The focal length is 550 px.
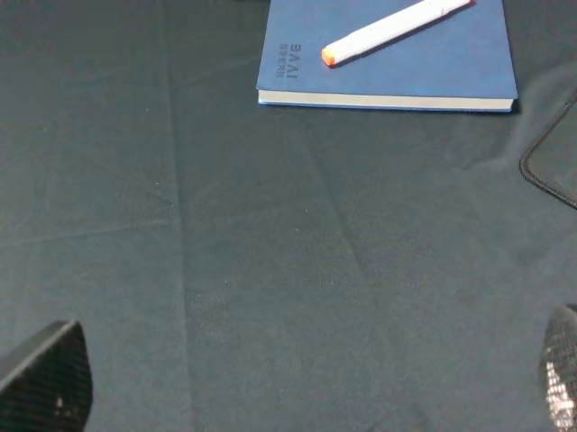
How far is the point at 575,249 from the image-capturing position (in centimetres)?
35.4

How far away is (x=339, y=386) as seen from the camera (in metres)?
0.313

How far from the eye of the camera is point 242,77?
0.494 meters

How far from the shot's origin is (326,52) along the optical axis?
44.9 cm

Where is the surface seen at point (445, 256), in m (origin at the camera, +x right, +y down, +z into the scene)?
(0.104, 0.029, 0.361)

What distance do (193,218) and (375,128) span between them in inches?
6.36

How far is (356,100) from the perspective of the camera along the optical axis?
443 mm

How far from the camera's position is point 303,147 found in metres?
0.433

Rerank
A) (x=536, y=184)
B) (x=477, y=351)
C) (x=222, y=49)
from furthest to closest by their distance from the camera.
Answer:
(x=222, y=49), (x=536, y=184), (x=477, y=351)

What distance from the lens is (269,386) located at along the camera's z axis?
31.7 centimetres

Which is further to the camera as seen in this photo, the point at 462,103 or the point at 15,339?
the point at 462,103

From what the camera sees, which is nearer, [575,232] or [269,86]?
[575,232]

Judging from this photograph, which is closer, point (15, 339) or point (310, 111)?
point (15, 339)

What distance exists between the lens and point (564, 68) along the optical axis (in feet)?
1.505

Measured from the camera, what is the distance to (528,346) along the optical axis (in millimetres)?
319

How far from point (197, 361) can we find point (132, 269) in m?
0.085

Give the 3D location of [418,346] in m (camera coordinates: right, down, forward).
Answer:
(0.078, 0.079, 0.324)

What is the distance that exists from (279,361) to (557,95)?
1.008 ft

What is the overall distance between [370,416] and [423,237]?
0.127m

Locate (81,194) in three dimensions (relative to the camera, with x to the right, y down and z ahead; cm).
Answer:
(-15.7, -1.3, 42.2)

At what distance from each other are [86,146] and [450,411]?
340 millimetres

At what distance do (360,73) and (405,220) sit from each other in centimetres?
13.9

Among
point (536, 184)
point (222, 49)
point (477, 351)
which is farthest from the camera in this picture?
point (222, 49)
